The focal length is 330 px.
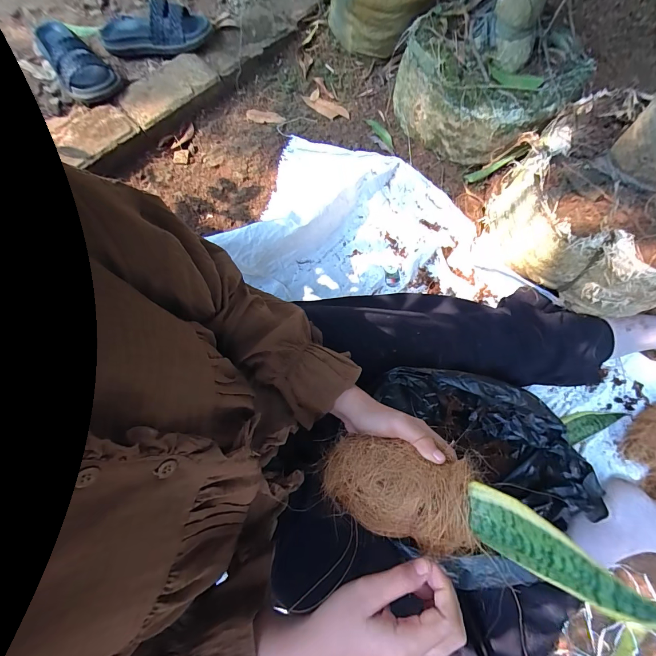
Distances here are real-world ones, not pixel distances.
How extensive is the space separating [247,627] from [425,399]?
0.340 m

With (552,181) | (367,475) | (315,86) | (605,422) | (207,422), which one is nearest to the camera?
(207,422)

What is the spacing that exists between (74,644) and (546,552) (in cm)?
32.3

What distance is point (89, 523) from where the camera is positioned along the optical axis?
0.205m

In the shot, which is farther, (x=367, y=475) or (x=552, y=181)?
(x=552, y=181)

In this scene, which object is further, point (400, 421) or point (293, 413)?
point (293, 413)

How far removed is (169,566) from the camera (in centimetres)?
25.0

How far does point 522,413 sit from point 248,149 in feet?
2.458

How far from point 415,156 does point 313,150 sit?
0.718 ft

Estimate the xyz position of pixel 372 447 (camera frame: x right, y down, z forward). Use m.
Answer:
(0.045, 0.120, 0.336)

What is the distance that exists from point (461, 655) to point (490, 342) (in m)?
0.412

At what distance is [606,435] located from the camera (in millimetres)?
611

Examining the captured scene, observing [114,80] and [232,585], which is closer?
[232,585]

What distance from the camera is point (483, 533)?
0.963 ft

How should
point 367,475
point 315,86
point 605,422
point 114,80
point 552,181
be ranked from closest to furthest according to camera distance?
point 367,475
point 552,181
point 605,422
point 114,80
point 315,86

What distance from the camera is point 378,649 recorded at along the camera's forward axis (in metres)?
0.248

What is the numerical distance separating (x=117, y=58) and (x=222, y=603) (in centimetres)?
103.2

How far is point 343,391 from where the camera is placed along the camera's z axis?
1.235 feet

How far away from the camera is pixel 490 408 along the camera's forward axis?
1.812 feet

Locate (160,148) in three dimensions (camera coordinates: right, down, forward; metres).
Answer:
(-0.358, -0.384, 0.717)

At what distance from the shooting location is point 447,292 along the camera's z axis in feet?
2.179

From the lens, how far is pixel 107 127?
0.677 m

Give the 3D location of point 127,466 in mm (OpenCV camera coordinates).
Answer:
(-133, 92, 222)
